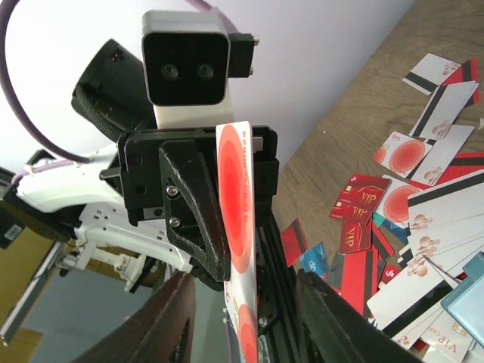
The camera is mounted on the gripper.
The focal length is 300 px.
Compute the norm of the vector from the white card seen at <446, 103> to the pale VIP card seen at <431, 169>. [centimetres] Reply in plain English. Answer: The vector from the white card seen at <446, 103> to the pale VIP card seen at <431, 169> has a length of 10.5 centimetres.
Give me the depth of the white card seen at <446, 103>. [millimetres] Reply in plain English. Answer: Measured from the camera, the white card seen at <446, 103> is 400 millimetres away.
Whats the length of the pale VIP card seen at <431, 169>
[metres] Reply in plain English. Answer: The length of the pale VIP card seen at <431, 169> is about 0.087 metres.
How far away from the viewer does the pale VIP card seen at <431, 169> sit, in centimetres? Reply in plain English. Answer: The z-distance from the camera to the pale VIP card seen at <431, 169> is 37.0 centimetres.
